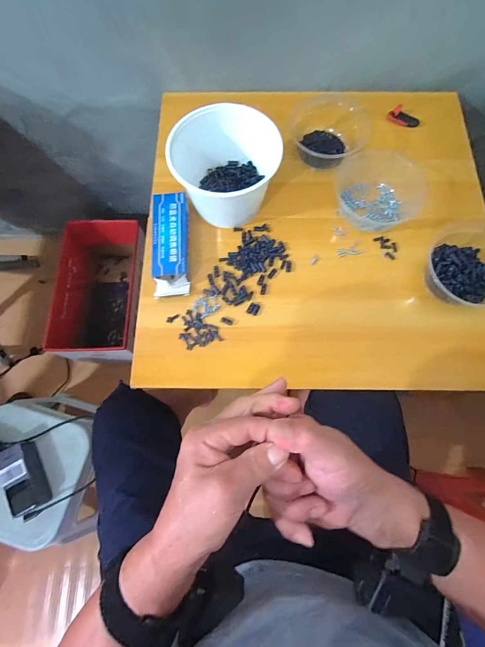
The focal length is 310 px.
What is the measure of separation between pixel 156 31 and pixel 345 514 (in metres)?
0.818

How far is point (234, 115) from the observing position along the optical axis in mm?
480

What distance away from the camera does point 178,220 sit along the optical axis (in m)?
0.521

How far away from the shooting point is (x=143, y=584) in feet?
0.741

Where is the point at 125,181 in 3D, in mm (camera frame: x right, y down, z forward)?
(-324, -393, 873)

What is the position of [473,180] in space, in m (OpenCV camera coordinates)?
(0.417, -0.258, 0.568)

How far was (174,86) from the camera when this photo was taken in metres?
0.667

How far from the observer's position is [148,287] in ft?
1.709

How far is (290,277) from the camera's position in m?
0.521

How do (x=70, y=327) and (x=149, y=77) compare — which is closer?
(x=149, y=77)

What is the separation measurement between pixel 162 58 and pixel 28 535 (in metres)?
0.987

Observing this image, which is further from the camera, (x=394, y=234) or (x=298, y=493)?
(x=394, y=234)

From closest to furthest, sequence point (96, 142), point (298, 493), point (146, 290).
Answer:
point (298, 493), point (146, 290), point (96, 142)

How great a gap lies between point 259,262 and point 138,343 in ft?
0.776

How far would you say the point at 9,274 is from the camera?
3.680 ft

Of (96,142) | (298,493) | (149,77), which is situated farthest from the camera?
(96,142)

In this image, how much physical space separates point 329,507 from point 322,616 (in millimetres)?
102

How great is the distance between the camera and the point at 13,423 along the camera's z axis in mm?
708

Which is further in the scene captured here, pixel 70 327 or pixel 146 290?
pixel 70 327

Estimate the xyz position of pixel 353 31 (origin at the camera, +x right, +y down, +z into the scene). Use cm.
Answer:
(24.5, -64.2, 69.2)

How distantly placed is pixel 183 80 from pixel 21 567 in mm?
1335

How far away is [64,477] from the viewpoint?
675mm

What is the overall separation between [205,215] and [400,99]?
17.74 inches
